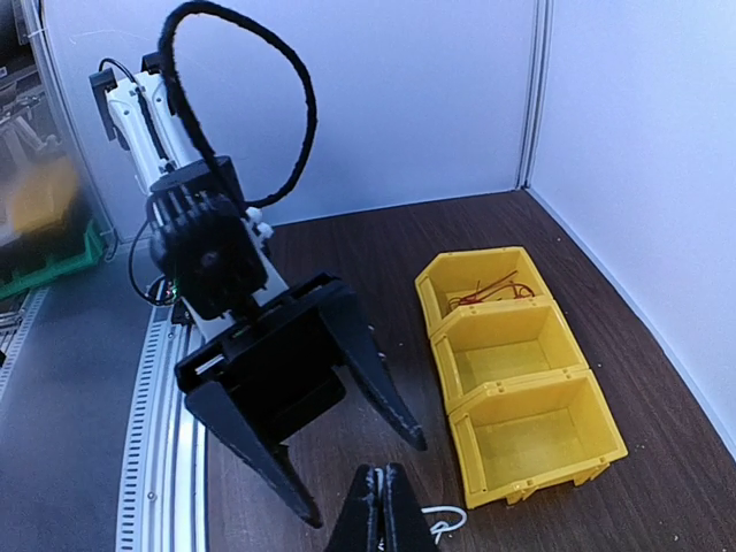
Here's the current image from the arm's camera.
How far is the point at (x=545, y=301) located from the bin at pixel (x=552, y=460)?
About 21.5 cm.
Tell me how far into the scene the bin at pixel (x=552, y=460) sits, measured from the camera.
About 41.0 cm.
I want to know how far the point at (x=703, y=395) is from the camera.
About 44.1 cm.
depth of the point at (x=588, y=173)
About 68.7 cm.
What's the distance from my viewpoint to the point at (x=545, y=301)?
About 50.6 cm.
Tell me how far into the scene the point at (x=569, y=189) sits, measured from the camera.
About 75.9 cm.
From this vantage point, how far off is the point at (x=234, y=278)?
About 15.2 cm.
